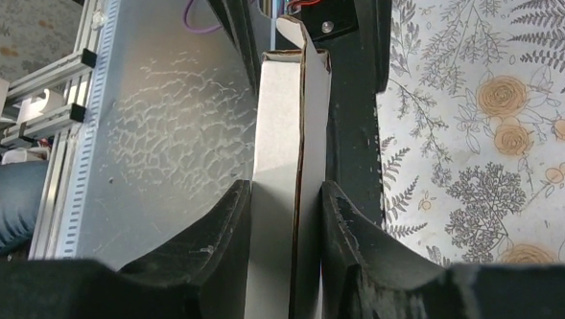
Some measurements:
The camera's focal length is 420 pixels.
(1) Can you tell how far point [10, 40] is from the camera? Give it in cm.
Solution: Approximately 197.3 cm.
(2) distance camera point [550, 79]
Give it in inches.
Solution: Approximately 13.5 in.
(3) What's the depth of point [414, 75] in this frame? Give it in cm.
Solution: Approximately 40.9 cm.
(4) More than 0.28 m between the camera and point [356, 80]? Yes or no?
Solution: Yes.
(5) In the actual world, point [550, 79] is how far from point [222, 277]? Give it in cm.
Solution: Approximately 36.8 cm.
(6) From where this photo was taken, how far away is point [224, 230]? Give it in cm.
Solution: Approximately 9.4 cm.
